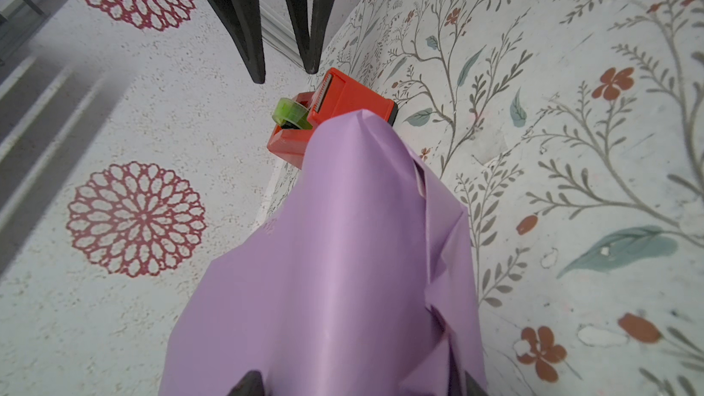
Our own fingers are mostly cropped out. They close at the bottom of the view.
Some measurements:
finger-to-red tape dispenser gap	197 mm
